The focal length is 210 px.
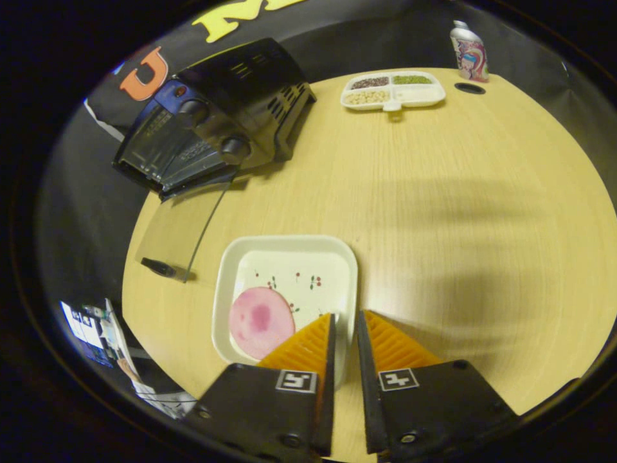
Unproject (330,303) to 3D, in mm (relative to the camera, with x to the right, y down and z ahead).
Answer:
(15, 62, 148)

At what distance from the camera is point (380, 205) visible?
0.538 feet

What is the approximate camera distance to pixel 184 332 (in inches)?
9.05

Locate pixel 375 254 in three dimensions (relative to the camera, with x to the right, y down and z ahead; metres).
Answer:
(0.050, 0.020, 0.149)

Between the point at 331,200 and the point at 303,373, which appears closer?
the point at 303,373

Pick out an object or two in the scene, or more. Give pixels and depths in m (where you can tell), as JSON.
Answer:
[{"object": "oven", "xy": [218, 122], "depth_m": 0.165}, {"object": "bottle", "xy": [469, 51]}, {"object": "white square plate", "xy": [286, 289], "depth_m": 0.170}, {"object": "divided snack tray", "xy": [392, 90], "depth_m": 0.210}]

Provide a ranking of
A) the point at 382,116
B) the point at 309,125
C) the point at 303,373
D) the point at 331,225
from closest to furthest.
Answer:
the point at 303,373
the point at 331,225
the point at 382,116
the point at 309,125

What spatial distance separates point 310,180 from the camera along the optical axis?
21.4 cm

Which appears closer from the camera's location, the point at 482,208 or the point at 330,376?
the point at 330,376

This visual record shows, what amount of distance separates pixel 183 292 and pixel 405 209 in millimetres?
316

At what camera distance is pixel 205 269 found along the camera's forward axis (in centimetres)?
24.6

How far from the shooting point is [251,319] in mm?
169

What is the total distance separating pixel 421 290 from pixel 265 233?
16.0 cm

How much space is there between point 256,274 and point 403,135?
22.5 cm

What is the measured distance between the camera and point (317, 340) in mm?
104

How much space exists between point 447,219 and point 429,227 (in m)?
0.017

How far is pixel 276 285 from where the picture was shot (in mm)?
177

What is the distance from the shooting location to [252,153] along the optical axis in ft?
0.688
